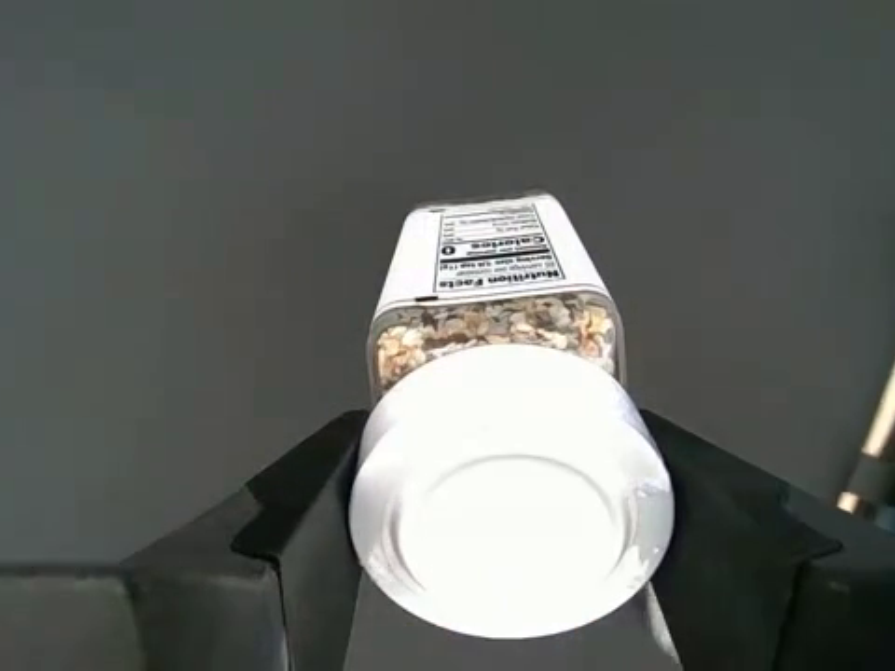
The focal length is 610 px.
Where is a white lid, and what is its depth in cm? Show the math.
Location: (513, 500)
Edge pixels: (353, 491), (670, 491)
Size in pixels = 670 − 353 = 317 px
Real size ≈ 4.2 cm
Depth = focal length × real size / size in pixels = 610 × 4.2 / 317 = 8.1 cm
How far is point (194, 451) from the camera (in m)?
0.254
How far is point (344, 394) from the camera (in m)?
0.265
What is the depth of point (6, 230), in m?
0.223
